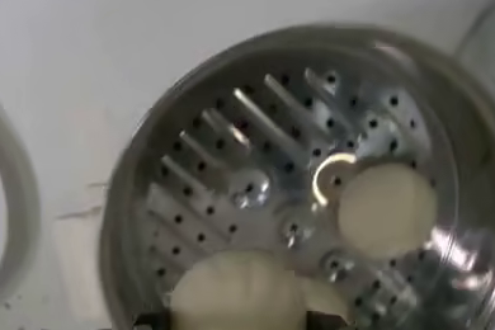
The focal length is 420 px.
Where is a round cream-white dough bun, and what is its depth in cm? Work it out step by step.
Location: (389, 203)
Opposite edges: (338, 211), (437, 211)
Size in pixels = 437 - 338 = 99 px
Real size ≈ 7.2 cm
Distance = focal length · real size / size in pixels = 420 · 7.2 / 99 = 30.5 cm
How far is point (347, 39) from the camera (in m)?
0.248
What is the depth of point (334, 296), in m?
0.361
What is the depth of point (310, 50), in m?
0.300
